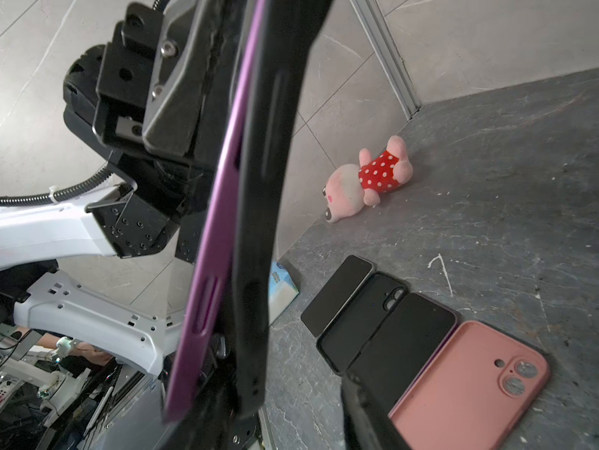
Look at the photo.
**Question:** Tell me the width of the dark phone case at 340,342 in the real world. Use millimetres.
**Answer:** ~61 millimetres

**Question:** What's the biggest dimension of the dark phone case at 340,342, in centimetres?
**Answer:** ~15.1 centimetres

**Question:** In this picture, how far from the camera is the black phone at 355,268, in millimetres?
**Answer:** ~449 millimetres

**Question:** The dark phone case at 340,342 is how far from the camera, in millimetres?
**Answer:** ~375 millimetres

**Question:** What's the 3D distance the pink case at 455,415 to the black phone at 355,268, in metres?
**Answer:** ~0.235 metres

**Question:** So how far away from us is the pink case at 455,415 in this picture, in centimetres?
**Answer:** ~24.0 centimetres

